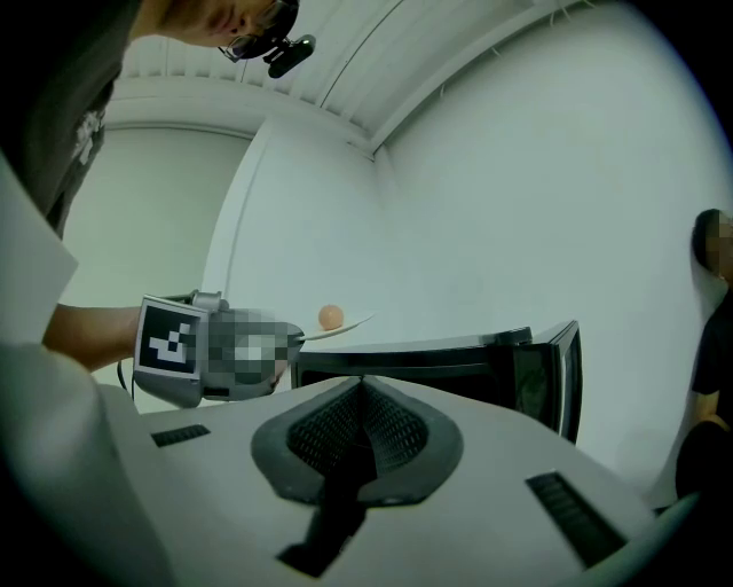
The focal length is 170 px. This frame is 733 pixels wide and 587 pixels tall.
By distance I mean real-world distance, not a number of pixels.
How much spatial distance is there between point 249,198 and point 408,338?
1.175m

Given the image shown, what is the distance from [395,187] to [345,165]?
0.448m

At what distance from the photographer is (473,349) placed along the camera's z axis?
183 millimetres

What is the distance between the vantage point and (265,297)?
2.221 feet

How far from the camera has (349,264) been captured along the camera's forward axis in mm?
970

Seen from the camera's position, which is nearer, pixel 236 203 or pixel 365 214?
pixel 236 203

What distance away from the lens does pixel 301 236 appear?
2.787 ft

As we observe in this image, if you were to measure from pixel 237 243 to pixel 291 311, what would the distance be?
39.4 cm

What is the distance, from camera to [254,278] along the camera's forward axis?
67.2cm

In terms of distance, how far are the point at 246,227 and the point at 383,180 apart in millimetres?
1148

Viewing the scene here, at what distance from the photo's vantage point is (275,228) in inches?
30.62

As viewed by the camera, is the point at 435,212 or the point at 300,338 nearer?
the point at 300,338

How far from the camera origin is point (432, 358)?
0.206 meters

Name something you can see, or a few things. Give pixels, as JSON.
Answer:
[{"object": "held plate", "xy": [349, 325]}]

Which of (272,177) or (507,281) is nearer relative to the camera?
(507,281)

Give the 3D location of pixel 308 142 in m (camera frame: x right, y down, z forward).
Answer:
(-0.445, -1.159, 1.071)

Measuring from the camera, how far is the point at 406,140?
117.5cm

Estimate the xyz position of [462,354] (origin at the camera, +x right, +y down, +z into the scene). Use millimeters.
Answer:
(117, 77, 188)
